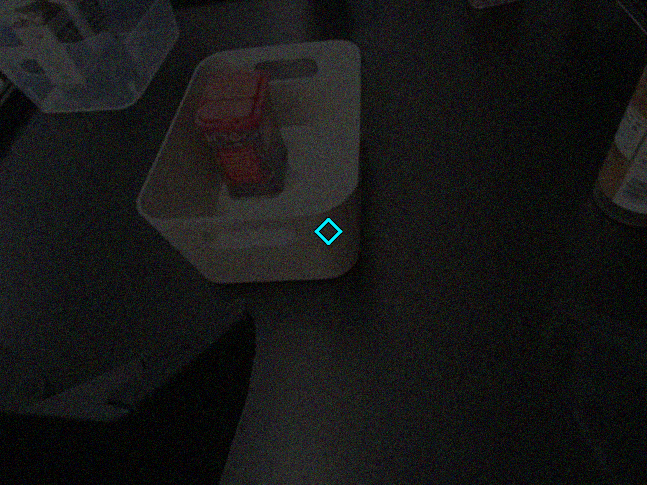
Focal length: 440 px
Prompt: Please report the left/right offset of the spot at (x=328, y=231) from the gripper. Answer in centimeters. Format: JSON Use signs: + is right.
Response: {"right_cm": -3.0}

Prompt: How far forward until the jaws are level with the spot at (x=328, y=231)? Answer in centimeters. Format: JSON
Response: {"estimate_cm": 16.2}

